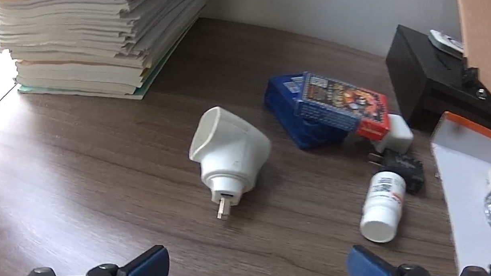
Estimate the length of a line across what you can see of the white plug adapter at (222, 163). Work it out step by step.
True span ≈ 5.7 cm
Edge pixels: (189, 148), (256, 180)
Span in the image = sqrt((256 - 189)^2 + (180 - 148)^2) = 74 px
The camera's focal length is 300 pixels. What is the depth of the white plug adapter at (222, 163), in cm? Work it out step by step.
Distance from the camera = focal length * true span / span in the image = 300 * 5.7 / 74 = 23.1 cm
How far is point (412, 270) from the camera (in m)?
0.092
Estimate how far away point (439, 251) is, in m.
0.233
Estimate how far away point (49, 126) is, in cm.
27.0
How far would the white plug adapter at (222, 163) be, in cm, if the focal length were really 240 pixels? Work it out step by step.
Distance from the camera = focal length * true span / span in the image = 240 * 5.7 / 74 = 18.5 cm
